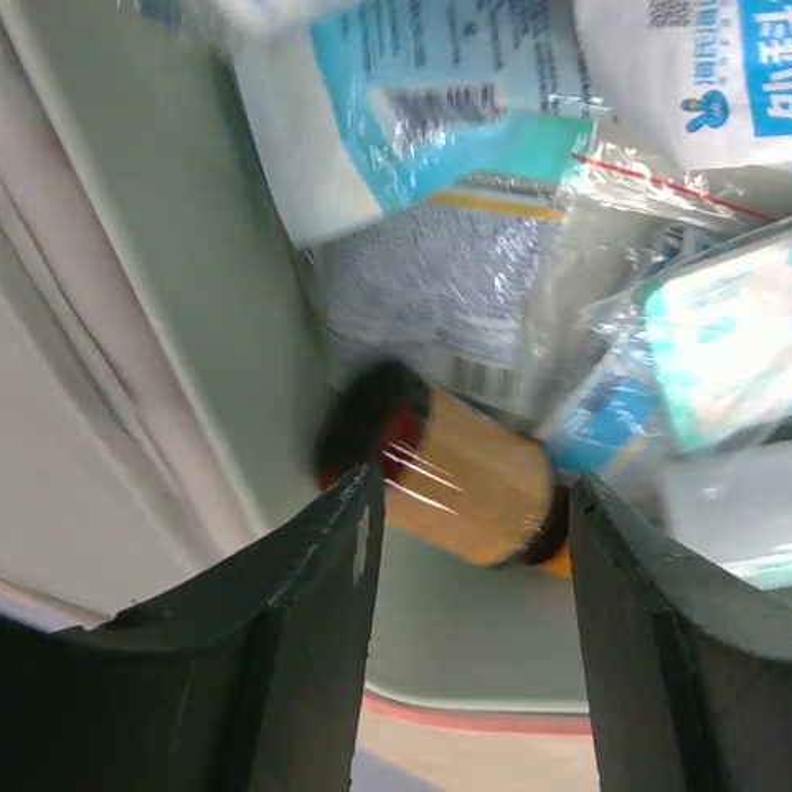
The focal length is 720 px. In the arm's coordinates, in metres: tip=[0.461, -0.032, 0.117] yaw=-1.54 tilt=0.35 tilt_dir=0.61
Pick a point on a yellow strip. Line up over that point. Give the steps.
Yellow strip: at (456, 198)
Going straight down, the gripper lands at: (518, 334)
Offset right in the picture ≈ -0.018 m
Offset up in the picture ≈ 0.039 m
Picture right, in the arm's axes = (cos(yaw), sin(yaw)) = (cos(-1.54), sin(-1.54)) = (0.031, -1.000)
Picture up, in the arm's axes = (-sin(yaw), cos(yaw)) = (1.000, 0.031)
Move = offset right × picture right + offset up × picture up = -0.018 × (0.031, -1.000) + 0.039 × (1.000, 0.031) = (0.038, 0.019) m
Target = tip + move = (0.461, -0.032) + (0.038, 0.019) = (0.499, -0.013) m
Length of the move = √(0.038² + 0.019²) = 0.042 m
Lined up to begin with (within 0.02 m)? 0.042 ≥ 0.02, so no
